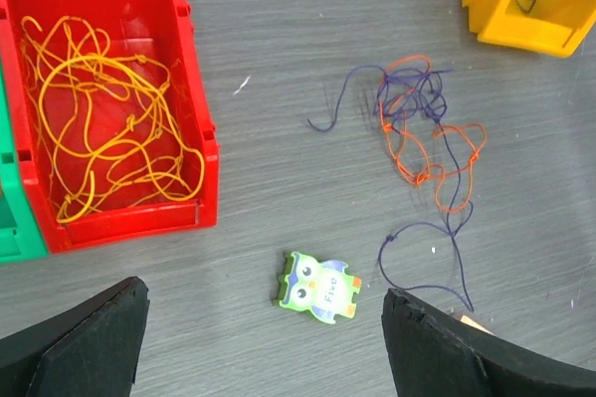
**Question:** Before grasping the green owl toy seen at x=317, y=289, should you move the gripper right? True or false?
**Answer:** True

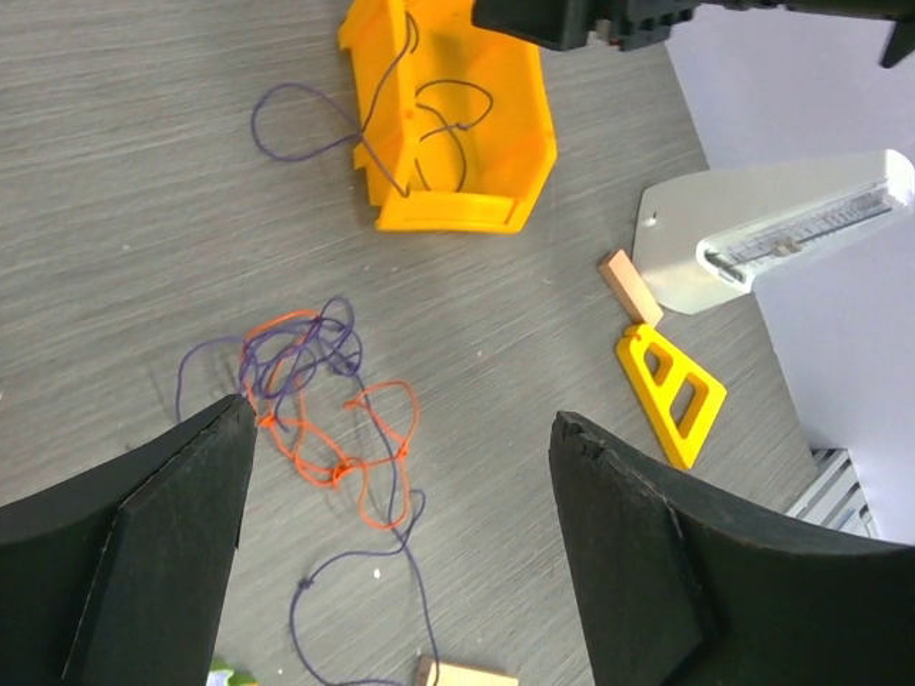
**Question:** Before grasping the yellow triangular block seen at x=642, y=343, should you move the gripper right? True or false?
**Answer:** True

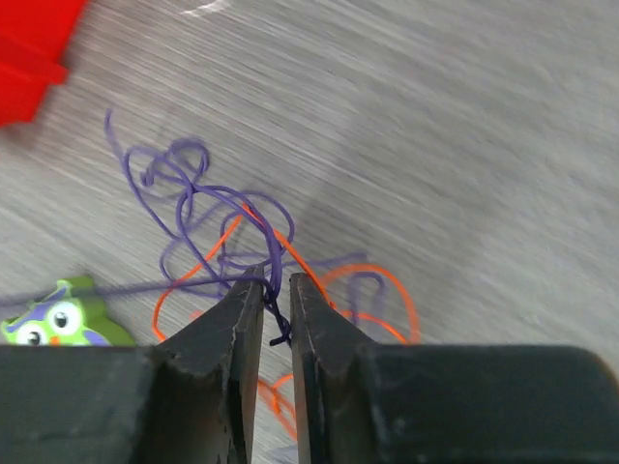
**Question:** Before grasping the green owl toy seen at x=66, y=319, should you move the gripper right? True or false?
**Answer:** False

